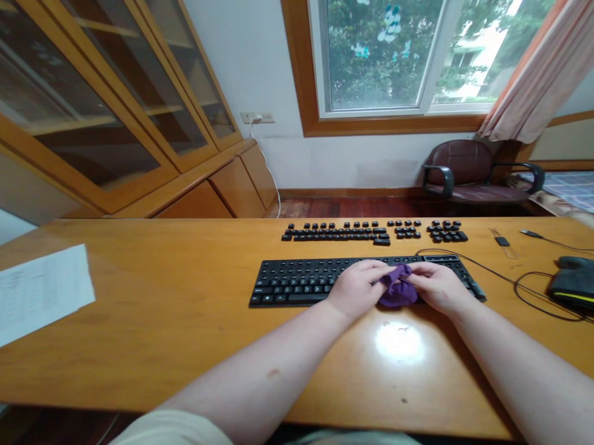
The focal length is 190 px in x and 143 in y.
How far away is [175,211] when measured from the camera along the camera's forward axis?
2.982ft

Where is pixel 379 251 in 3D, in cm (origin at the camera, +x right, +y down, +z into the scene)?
(19.9, 9.3, 44.1)

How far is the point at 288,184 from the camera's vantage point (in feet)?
6.085

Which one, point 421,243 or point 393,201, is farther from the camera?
point 393,201

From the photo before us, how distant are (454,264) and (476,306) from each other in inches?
6.12

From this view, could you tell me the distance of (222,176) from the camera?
1.172m

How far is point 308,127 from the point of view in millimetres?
1427

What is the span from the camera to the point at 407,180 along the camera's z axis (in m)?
1.597

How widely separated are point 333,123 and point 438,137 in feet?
2.693

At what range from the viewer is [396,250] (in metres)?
0.434

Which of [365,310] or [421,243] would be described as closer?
[365,310]

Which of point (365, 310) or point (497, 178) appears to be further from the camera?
point (497, 178)

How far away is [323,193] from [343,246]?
1.551 metres

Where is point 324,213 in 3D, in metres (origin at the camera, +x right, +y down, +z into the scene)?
(0.255, -0.105, 1.751)

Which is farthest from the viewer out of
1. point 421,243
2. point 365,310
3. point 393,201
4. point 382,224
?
point 393,201

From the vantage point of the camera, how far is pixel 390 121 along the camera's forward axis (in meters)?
1.310

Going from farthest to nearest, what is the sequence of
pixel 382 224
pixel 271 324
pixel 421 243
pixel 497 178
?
pixel 497 178, pixel 382 224, pixel 421 243, pixel 271 324

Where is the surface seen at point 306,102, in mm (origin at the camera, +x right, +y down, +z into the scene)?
(73, -1087, 1321)

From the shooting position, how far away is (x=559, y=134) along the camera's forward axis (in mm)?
946

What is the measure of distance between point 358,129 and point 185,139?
4.583ft

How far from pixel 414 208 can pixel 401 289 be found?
1656 millimetres

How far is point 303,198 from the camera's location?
6.414 ft

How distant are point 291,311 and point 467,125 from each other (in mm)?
1857
